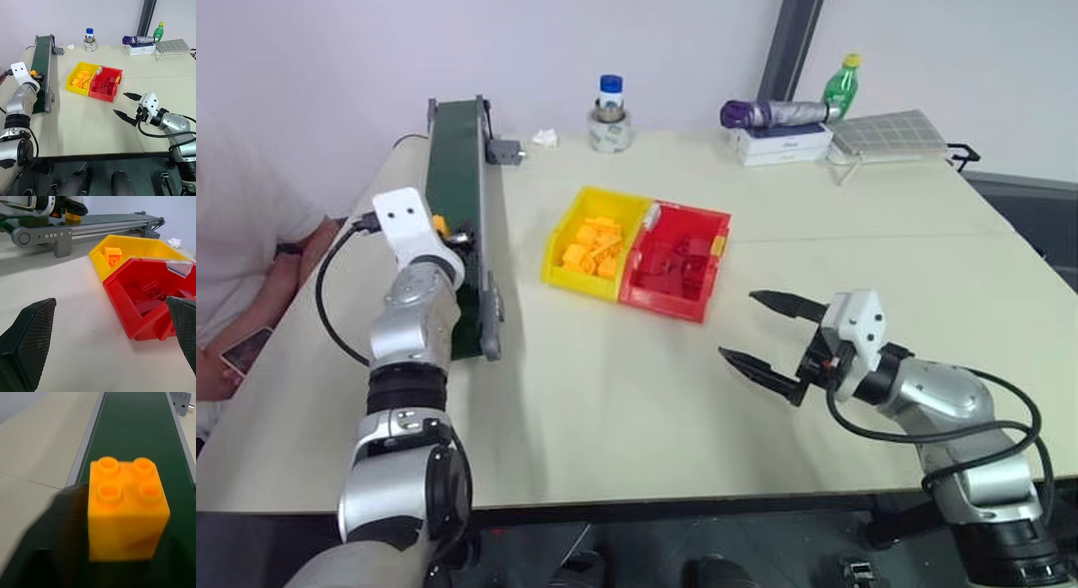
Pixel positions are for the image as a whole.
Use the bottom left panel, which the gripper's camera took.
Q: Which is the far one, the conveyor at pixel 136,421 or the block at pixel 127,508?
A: conveyor
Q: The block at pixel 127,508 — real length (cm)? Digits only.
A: 4.6
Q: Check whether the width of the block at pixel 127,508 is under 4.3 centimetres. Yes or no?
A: Yes
